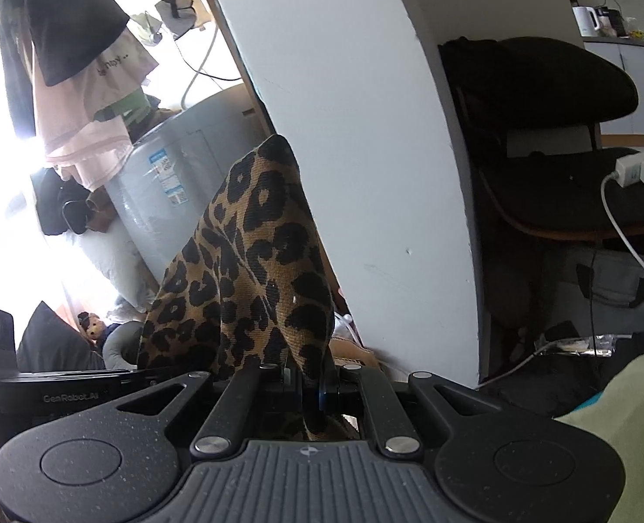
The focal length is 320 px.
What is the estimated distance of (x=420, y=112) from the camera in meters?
0.349

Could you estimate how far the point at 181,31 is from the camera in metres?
0.702

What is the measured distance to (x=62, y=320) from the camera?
2.946ft

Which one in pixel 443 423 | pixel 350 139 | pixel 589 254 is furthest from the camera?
pixel 589 254

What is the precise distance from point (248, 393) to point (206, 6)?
1064 millimetres

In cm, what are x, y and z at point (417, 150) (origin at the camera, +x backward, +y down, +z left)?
(-37.9, -13.9, -11.9)

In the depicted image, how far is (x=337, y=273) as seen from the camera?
55.1 centimetres

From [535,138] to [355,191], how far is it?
0.640m

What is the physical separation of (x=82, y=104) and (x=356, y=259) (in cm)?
68.6

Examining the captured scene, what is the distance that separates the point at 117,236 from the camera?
0.921m

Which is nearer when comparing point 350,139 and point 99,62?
point 350,139

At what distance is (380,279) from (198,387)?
18.16 inches

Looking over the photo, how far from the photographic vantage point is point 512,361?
2.094 ft

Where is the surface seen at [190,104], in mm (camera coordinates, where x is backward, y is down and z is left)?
(-975, -552, 451)

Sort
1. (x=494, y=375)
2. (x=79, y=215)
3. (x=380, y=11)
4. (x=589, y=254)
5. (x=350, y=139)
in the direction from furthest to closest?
(x=79, y=215)
(x=494, y=375)
(x=589, y=254)
(x=350, y=139)
(x=380, y=11)

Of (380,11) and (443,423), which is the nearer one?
(443,423)

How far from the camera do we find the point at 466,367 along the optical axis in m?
0.545

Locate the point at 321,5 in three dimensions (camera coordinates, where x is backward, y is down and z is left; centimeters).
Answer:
(-30.2, -30.8, -0.1)

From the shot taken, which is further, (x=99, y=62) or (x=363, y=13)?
(x=99, y=62)

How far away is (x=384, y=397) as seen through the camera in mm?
75

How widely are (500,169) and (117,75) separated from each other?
930 mm

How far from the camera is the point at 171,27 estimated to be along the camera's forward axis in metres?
0.674

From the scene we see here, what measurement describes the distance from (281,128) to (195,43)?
0.712 meters
